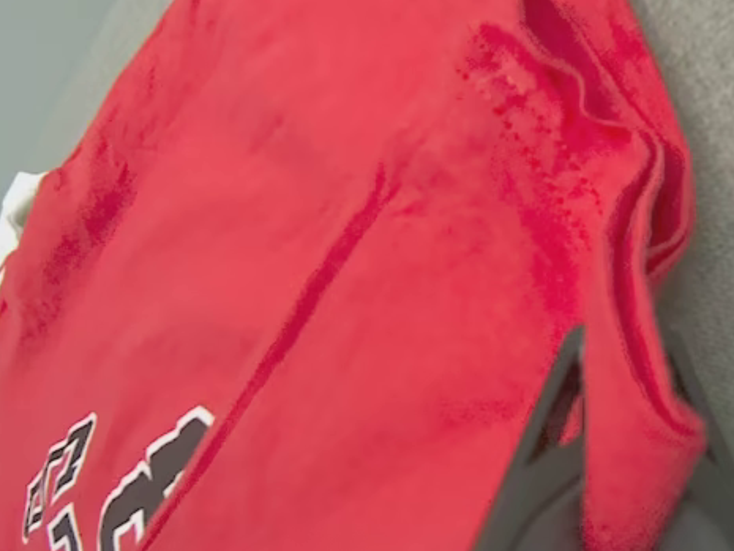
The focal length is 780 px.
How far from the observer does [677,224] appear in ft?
0.346

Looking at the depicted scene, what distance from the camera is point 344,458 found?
14.8 cm

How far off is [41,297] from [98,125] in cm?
6.8

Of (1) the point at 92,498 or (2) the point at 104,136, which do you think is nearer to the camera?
(1) the point at 92,498

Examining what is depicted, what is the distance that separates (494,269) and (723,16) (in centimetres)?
5.3

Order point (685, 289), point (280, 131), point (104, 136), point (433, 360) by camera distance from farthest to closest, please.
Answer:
point (104, 136) > point (280, 131) > point (433, 360) > point (685, 289)

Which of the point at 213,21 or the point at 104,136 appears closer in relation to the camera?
the point at 213,21

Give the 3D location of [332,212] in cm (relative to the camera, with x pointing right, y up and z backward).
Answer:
(-0.6, 1.3, -16.9)

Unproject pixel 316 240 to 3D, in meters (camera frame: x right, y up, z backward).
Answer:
(-0.010, 0.007, -0.172)

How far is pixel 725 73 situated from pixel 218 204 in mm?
137

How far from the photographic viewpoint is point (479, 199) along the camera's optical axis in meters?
0.129

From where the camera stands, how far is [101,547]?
0.785 feet

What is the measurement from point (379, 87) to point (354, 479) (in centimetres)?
7.7

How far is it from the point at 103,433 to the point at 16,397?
0.295 ft

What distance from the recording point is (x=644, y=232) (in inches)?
3.99

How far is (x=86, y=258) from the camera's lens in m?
0.293

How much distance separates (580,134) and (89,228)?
8.50 inches

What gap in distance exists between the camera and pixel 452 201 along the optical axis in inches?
5.28

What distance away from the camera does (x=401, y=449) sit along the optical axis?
0.137 meters

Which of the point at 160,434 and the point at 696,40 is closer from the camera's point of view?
the point at 696,40

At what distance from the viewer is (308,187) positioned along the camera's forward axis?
0.585ft

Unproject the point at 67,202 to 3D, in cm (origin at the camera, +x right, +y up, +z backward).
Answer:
(-10.0, 2.5, -30.6)

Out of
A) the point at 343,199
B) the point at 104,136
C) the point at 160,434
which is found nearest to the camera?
the point at 343,199
